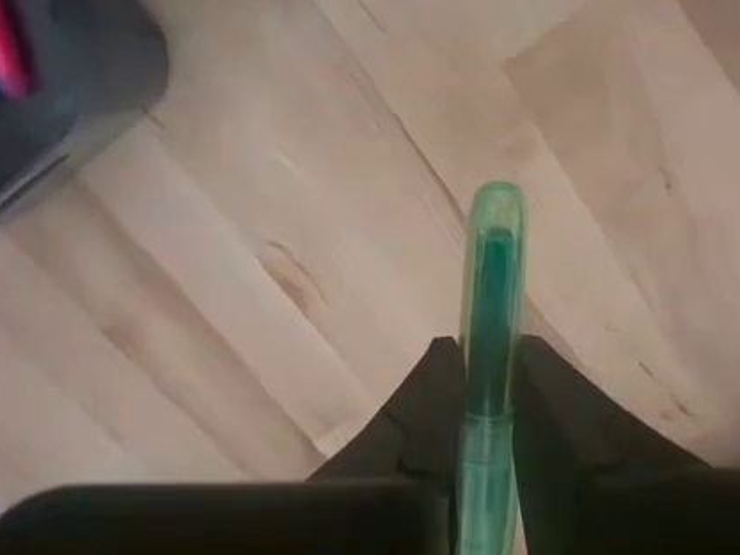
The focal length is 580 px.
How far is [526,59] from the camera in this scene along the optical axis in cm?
22.6

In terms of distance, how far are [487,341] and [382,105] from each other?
0.545 ft

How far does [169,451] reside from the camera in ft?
1.08

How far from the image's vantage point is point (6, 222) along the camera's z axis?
28.5cm

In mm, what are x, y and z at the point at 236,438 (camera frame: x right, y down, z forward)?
(-71, 87, 321)

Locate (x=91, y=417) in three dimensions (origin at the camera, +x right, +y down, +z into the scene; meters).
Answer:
(-0.149, 0.075, 0.326)

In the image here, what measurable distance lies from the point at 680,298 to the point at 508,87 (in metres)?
0.13

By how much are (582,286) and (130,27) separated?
0.22 meters

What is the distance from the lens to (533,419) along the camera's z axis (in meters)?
0.08

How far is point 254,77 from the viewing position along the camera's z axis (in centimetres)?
24.3

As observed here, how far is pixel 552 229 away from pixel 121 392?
23.7 centimetres

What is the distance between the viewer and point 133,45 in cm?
24.1

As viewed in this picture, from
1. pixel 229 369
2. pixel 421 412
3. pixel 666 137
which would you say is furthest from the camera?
pixel 229 369

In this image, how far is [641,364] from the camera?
0.899 ft

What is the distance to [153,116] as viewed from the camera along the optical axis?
256mm

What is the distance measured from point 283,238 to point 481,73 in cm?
11.5

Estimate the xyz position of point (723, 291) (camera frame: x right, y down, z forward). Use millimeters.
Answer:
(166, 7, 253)

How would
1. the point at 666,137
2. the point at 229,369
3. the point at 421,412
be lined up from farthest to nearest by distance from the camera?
the point at 229,369 > the point at 666,137 > the point at 421,412

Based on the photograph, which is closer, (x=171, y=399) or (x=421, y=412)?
(x=421, y=412)

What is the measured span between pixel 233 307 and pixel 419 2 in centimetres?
16.4

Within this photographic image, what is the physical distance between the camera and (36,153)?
268 mm

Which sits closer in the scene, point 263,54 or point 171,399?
point 263,54
